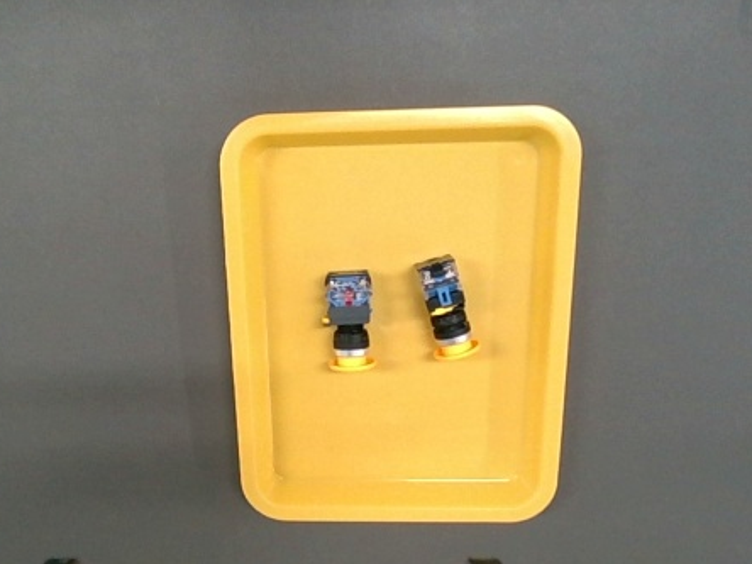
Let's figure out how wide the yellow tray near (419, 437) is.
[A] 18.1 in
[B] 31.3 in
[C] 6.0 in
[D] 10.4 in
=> D
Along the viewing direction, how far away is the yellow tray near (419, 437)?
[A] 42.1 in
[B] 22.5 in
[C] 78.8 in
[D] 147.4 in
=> B
